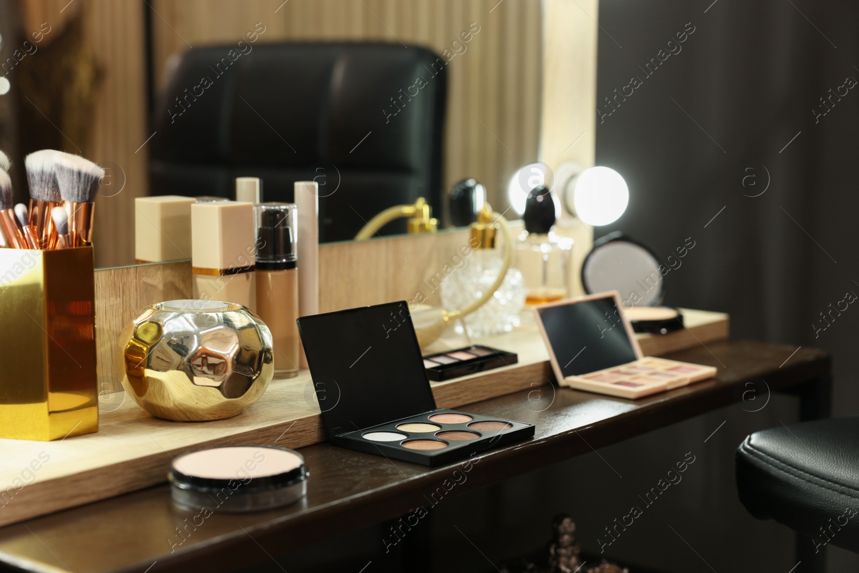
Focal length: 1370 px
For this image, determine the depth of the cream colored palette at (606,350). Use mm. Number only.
1235

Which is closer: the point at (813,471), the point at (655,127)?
point at (813,471)

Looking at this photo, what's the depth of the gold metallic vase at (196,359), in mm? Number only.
953

